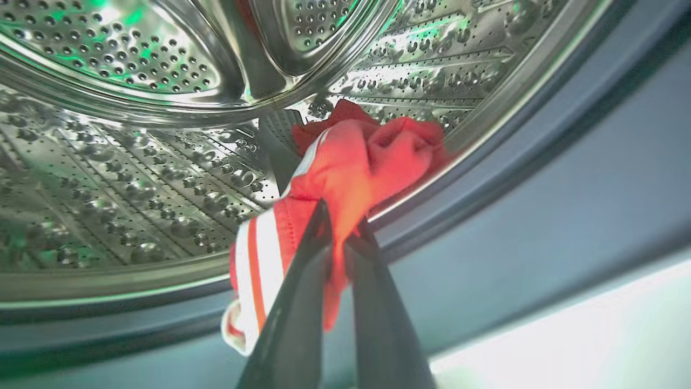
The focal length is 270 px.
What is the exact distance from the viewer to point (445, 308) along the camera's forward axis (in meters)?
0.15

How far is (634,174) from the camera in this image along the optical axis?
0.347 ft

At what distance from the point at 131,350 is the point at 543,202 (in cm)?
22.8

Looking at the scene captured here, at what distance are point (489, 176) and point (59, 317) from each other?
246mm

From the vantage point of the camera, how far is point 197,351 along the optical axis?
0.15 metres

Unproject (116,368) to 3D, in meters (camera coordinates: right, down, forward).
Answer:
(-0.111, 0.090, 0.123)

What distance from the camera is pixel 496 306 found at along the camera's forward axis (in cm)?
14.0

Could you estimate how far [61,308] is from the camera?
0.13m

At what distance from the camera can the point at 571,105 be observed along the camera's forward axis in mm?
131

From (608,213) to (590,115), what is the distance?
1.88 inches

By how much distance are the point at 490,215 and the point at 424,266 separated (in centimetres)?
5.1

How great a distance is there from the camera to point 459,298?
152 millimetres

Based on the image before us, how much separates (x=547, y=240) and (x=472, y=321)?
5.9cm

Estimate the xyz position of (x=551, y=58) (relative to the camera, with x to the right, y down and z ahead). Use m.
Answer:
(0.122, -0.074, 0.151)

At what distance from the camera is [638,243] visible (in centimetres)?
10.3

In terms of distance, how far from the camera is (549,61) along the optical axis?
152 millimetres

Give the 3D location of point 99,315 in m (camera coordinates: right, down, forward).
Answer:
(-0.130, 0.070, 0.136)

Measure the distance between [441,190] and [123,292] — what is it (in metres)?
0.21
